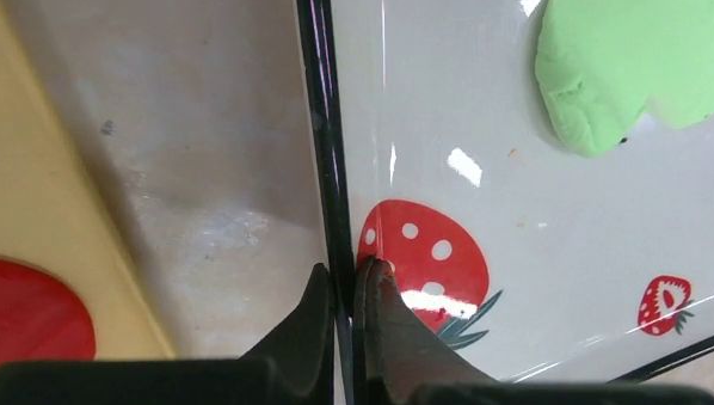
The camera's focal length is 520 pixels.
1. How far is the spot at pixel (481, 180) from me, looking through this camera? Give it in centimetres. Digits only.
16.8
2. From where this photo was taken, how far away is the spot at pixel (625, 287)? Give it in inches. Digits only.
8.9
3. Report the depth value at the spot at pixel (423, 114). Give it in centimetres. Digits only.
14.6
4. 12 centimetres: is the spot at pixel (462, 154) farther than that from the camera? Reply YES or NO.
YES
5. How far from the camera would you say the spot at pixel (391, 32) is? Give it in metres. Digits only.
0.131
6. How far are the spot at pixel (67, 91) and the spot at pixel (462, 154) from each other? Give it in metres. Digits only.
0.109
